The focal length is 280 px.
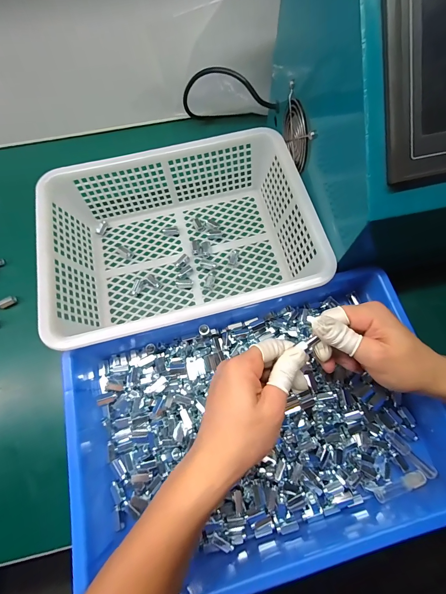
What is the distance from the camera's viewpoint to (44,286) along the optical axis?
0.312m

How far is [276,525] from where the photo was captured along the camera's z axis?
11.31 inches

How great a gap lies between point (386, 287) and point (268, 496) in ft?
0.834

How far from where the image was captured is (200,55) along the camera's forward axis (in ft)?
1.275

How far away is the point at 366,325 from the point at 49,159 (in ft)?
1.895

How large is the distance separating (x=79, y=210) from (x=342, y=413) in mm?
420

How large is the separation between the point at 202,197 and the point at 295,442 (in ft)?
1.138

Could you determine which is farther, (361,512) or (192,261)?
(192,261)

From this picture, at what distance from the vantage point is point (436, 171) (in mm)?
219

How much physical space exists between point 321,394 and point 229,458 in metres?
0.152

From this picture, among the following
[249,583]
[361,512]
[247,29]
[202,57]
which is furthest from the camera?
[202,57]

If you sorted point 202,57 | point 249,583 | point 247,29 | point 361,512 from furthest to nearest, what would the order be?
point 202,57 > point 247,29 > point 361,512 > point 249,583

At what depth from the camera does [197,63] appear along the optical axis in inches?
15.64

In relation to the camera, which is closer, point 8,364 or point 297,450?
point 297,450

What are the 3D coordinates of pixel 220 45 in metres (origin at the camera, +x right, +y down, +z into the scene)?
(-0.003, -0.341, 0.374)

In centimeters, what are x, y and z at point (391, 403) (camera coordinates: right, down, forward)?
(19.5, 12.2, 32.5)

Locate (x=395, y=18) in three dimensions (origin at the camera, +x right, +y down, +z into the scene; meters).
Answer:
(0.118, -0.190, 0.184)

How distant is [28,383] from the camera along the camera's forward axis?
1.223ft

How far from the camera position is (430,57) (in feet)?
0.633

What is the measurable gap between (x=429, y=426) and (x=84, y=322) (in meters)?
0.410

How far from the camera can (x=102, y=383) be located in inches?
13.60

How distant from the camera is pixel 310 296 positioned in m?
0.360
